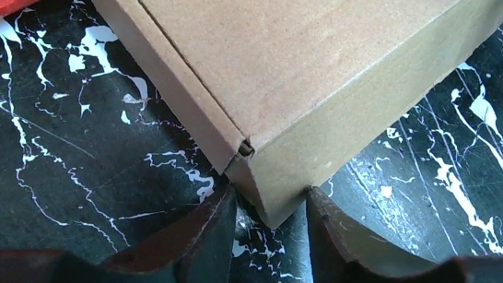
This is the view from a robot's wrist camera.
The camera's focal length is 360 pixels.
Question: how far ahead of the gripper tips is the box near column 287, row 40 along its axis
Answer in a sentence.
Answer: Looking down the gripper's axis, the fingertips are behind the box near column 287, row 40 by 0.9 in.

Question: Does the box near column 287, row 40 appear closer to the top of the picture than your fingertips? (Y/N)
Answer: Y.

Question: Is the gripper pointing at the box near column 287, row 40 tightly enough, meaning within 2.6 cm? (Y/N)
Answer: N

